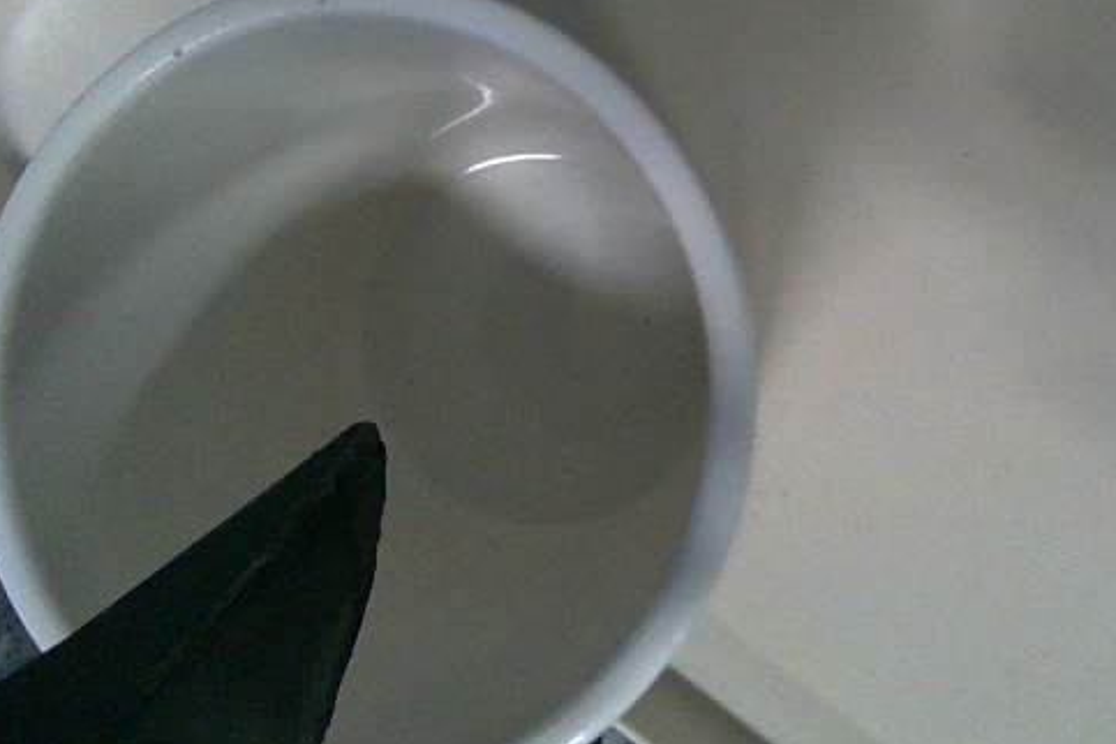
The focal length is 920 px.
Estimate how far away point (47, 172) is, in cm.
10.1
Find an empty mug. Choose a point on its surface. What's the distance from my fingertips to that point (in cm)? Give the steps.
Where the fingertips would meet: at (763, 456), depth ≈ 10.0 cm
Empty mug: at (347, 380), depth ≈ 17.2 cm
Forward = object depth - fingertip depth = 17.2 - 10.0 = 7.2 cm
Right of the fingertips ≈ -7.2 cm
Down from the fingertips ≈ 0.2 cm
Distance = √(forward² + right² + down²) = √(7.2² + (-7.2)² + 0.2²) = 10.2 cm
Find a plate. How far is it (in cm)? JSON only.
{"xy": [1061, 146], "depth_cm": 16.8}
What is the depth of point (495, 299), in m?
0.176
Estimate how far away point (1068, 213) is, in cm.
16.7
